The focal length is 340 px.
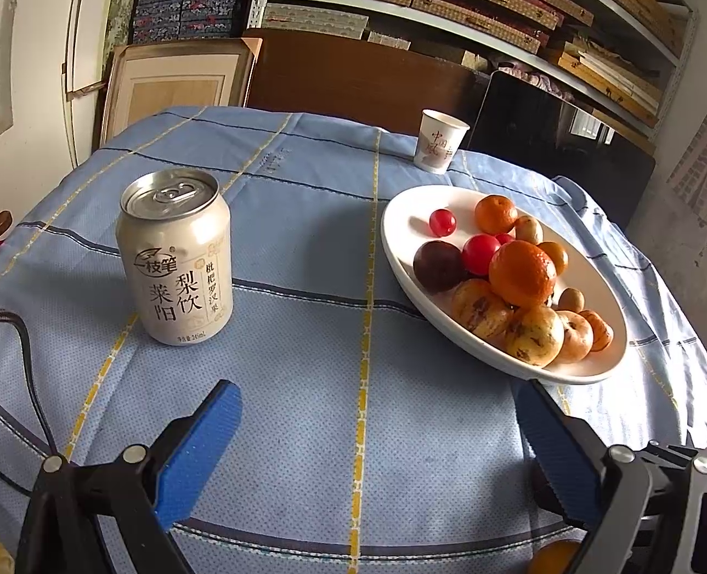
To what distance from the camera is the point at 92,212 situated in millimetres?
248

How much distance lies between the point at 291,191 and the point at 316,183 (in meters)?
0.04

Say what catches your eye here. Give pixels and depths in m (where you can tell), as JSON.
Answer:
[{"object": "blue checked tablecloth", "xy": [301, 411], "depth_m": 0.176}, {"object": "framed panel", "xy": [174, 76], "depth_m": 0.965}, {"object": "small orange fruit", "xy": [550, 567]}]

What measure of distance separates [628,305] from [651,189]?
4.828ft

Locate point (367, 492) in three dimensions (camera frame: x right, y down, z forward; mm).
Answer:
(6, 104, 149)

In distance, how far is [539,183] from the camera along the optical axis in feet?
1.87

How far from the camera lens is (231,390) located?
0.353 feet

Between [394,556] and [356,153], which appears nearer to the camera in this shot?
[394,556]

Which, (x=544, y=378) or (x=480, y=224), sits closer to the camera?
(x=544, y=378)

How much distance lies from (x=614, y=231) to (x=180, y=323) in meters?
0.69

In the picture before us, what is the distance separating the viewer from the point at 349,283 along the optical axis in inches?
10.16

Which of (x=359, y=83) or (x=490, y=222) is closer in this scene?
(x=490, y=222)

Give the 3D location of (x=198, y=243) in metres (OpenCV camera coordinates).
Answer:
(-0.074, -0.021, 0.147)

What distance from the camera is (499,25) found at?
2.971 ft

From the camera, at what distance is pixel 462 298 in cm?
21.4

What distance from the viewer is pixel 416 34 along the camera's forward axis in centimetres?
105.2

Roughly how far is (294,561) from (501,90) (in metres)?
1.35

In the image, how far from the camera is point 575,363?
0.725 feet
